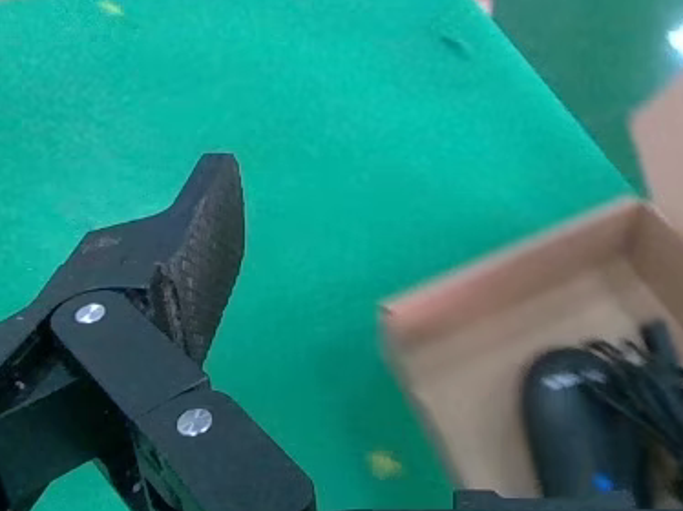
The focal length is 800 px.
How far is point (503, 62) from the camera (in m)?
0.690
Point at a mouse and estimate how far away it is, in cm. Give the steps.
Pixel: (579, 422)
Edges: (530, 443), (628, 421)
Size in pixels = sqrt((628 - 530)^2 + (443 - 421)^2) = 100 px
True size ≈ 5.1 cm
Distance = focal length * true size / size in pixels = 800 * 5.1 / 100 = 40.8 cm
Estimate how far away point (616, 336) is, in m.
0.485
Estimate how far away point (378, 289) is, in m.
0.504
